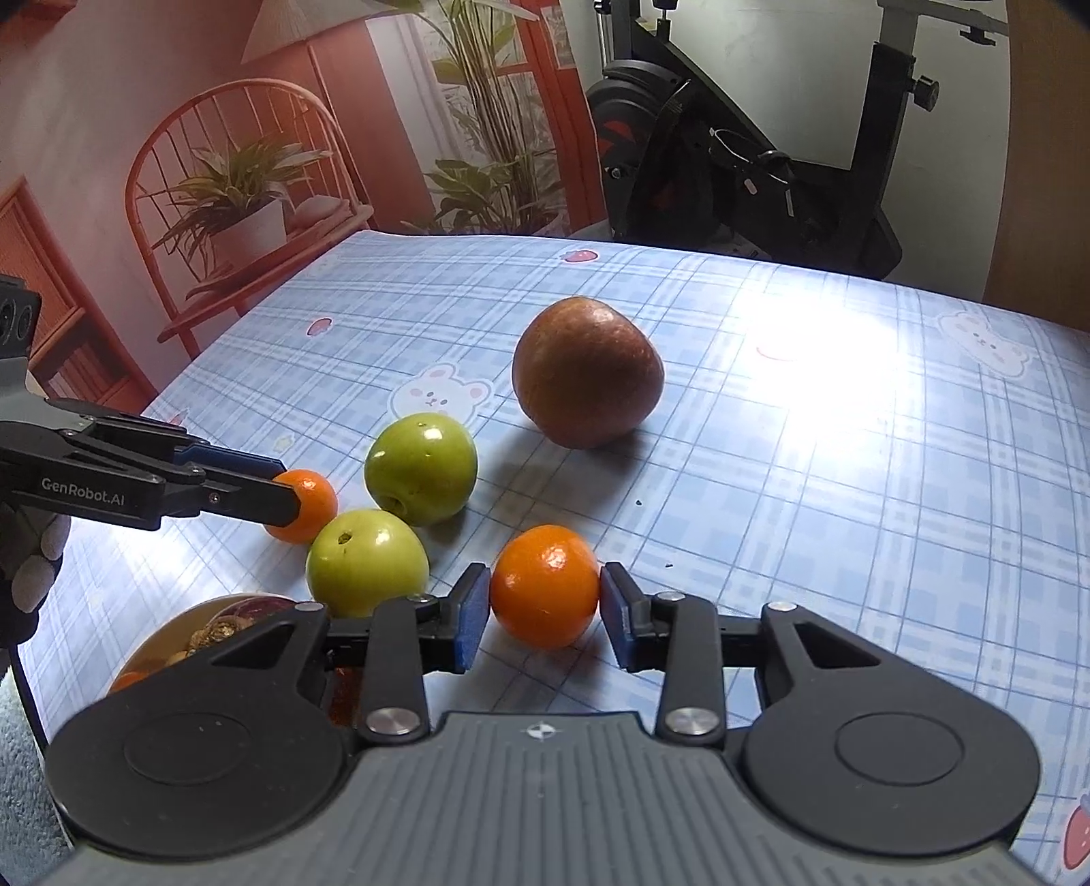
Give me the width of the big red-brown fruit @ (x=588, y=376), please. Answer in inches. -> That'd be about 2.6 in.
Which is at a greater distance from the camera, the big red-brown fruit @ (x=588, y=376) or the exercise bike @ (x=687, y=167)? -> The exercise bike.
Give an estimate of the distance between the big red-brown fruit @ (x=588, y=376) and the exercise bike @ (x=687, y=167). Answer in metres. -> Just about 0.978 m.
